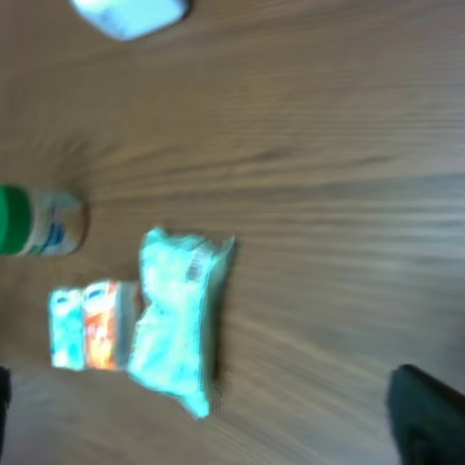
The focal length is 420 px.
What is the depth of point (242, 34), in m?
0.310
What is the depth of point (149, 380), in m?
0.314
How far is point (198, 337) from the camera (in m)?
0.293
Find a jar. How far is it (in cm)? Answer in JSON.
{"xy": [31, 221], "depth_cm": 37.7}
